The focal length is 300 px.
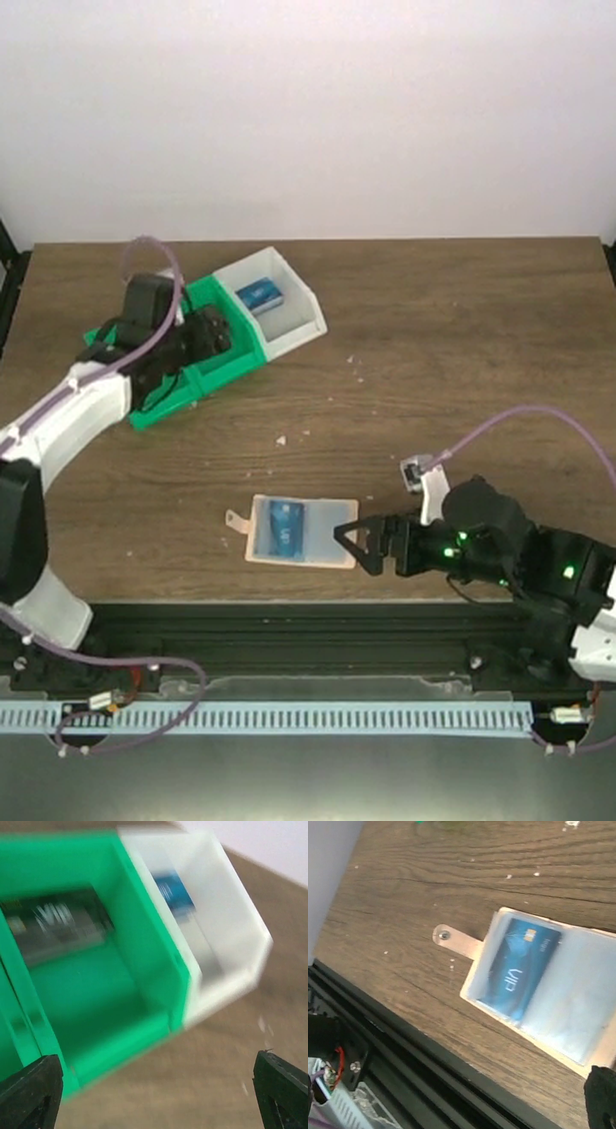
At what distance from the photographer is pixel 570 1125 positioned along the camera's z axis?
220 mm

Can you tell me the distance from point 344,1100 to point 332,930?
338mm

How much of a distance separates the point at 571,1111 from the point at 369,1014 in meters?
0.304

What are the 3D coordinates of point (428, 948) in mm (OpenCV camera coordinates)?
(-43, -33, 376)

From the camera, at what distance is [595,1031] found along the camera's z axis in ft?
0.722

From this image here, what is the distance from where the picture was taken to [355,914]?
535 millimetres

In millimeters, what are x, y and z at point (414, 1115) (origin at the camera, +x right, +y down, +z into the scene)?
(-52, 153, 315)

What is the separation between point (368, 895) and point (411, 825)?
5.50 inches

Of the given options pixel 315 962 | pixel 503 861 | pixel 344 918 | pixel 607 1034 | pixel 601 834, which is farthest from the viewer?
pixel 315 962

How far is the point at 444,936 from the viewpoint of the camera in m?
0.311

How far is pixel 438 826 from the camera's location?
43.4 cm

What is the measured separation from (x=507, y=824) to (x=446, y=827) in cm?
11.5

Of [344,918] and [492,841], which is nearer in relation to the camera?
[492,841]

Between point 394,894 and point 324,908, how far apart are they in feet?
1.005

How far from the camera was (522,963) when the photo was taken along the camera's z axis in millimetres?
272

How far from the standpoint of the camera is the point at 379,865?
52.7 cm

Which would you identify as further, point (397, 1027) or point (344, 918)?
point (344, 918)

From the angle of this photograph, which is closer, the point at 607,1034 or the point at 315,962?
the point at 607,1034

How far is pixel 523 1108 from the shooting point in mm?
246

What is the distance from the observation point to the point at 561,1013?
0.237 m

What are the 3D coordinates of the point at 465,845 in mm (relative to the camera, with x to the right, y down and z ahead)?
(4, -167, 383)

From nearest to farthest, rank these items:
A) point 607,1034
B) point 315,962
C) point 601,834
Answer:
1. point 607,1034
2. point 601,834
3. point 315,962

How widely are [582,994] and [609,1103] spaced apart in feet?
0.521
